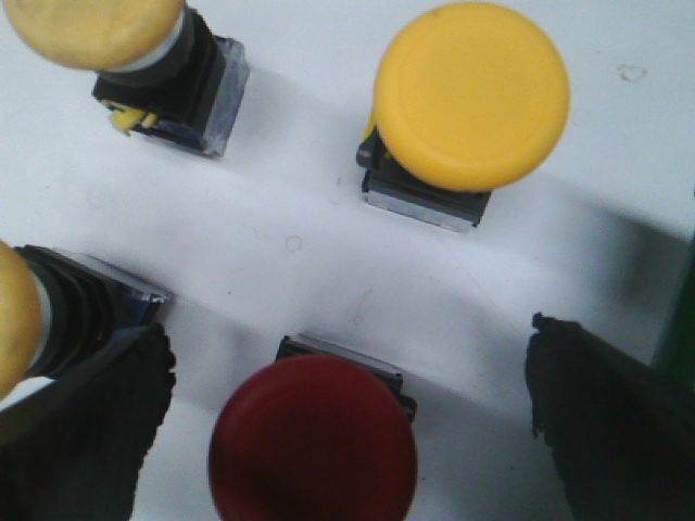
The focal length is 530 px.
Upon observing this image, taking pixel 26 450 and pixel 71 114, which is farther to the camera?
pixel 71 114

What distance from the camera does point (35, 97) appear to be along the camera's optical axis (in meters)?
0.18

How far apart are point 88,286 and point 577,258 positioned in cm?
14.6

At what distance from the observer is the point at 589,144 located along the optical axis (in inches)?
7.03

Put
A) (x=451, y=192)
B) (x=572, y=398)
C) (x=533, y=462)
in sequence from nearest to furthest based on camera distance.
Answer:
(x=572, y=398), (x=451, y=192), (x=533, y=462)

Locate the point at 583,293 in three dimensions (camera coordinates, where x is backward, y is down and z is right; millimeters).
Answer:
(-172, 18, 76)

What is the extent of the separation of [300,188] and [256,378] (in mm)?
89

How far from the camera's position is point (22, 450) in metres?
0.06

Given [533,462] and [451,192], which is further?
[533,462]

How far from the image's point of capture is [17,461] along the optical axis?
0.06 metres

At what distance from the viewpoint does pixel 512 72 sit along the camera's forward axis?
4.12 inches

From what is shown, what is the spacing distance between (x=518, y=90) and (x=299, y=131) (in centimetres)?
9.2

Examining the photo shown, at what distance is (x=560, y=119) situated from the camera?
0.10 m

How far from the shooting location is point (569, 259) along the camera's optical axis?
0.17 metres

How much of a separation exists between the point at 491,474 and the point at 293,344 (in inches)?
3.00

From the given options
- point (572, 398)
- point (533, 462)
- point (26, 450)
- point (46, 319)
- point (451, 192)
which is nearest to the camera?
point (26, 450)

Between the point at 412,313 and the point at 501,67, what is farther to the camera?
the point at 412,313

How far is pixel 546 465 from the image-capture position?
0.546 feet

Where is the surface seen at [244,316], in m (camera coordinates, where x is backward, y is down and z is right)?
(-0.174, 0.026, -0.034)

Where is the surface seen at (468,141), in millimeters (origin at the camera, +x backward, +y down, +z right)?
(-104, -18, 23)

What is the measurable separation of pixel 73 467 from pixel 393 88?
0.08 m

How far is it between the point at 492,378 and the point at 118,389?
0.12 metres

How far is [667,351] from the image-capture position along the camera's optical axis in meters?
0.11
